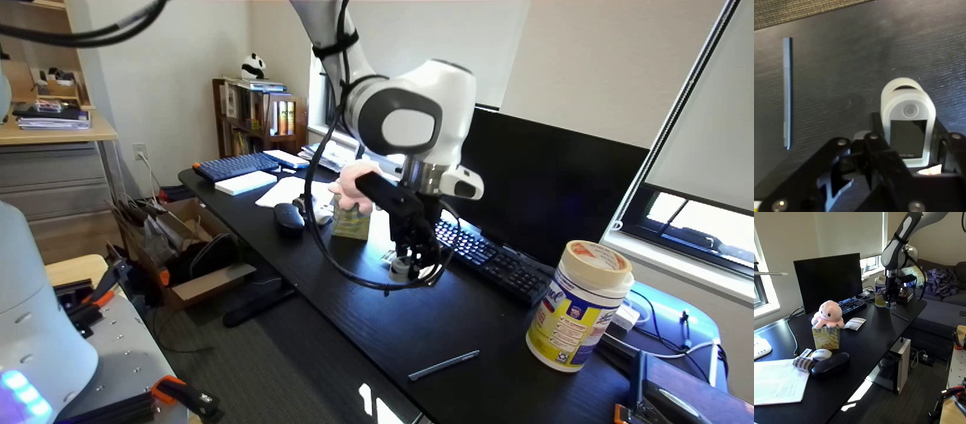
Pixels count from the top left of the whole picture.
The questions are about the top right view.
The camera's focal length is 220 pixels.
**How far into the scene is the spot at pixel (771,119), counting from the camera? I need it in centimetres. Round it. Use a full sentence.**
The camera sees the spot at pixel (771,119) at a depth of 31 centimetres.

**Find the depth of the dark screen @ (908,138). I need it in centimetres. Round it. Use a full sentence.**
The distance between the lens and the dark screen @ (908,138) is 15 centimetres.

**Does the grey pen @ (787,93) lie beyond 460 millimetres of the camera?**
No.

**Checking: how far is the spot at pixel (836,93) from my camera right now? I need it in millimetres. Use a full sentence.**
The distance between the lens and the spot at pixel (836,93) is 297 millimetres.

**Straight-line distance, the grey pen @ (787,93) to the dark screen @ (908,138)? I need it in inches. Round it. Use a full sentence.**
The distance separating the grey pen @ (787,93) and the dark screen @ (908,138) is roughly 8 inches.

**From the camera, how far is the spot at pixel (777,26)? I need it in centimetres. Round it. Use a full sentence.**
The estimated depth of the spot at pixel (777,26) from the camera is 27 centimetres.

